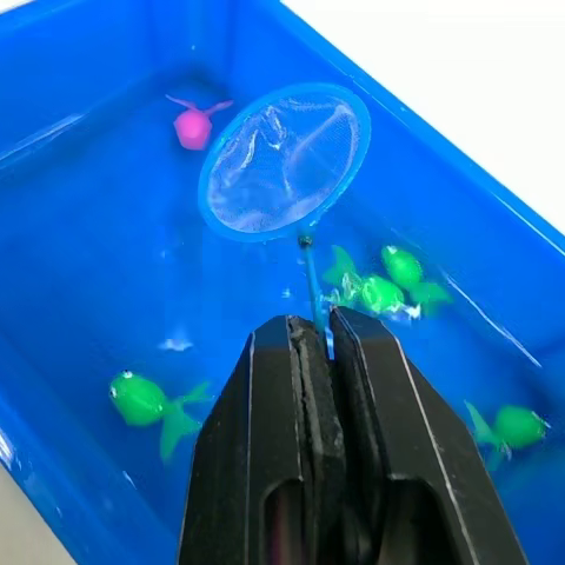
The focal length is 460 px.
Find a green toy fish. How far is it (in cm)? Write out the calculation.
Pixel: (519, 429)
Edges: (504, 454), (508, 405)
Span in pixels = √((508 - 504)² + (454 - 405)²) = 49 px
Physical span ≈ 2.1 cm
Distance from the camera = focal length × physical span / span in pixels = 460 × 2.1 / 49 = 19.7 cm
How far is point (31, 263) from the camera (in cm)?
19.4
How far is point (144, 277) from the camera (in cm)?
20.0
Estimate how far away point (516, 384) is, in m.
0.205
